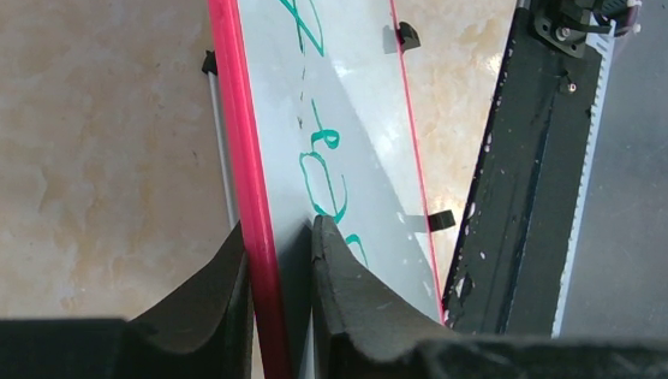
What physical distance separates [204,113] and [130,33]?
0.072m

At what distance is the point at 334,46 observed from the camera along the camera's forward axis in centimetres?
21.8

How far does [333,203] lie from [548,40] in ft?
1.391

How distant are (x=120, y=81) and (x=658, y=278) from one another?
55.4 cm

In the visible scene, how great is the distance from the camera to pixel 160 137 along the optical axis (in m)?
0.332

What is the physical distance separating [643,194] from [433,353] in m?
0.615

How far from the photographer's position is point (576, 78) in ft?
1.748

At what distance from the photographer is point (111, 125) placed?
31.7 cm

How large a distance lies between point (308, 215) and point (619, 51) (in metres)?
0.549

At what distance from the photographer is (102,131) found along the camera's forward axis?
1.032ft

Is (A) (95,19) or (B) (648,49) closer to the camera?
(A) (95,19)

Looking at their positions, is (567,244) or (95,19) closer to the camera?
(95,19)

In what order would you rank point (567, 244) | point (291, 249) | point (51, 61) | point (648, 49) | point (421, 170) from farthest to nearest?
point (648, 49), point (567, 244), point (421, 170), point (51, 61), point (291, 249)

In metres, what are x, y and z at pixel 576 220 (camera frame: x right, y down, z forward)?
(0.227, 0.029, 0.515)

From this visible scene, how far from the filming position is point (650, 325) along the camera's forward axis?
1.824ft

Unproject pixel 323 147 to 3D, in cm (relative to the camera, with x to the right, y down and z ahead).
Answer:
(-0.4, -1.4, 17.3)

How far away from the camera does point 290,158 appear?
0.449ft

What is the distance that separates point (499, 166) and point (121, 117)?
1.062ft

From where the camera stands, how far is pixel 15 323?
3.3 cm

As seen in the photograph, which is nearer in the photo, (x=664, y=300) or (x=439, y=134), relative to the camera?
(x=439, y=134)

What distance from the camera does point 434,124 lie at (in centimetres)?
44.8

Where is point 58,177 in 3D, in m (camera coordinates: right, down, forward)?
(-0.168, -0.007, 0.300)

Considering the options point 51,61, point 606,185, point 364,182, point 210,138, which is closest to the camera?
point 364,182
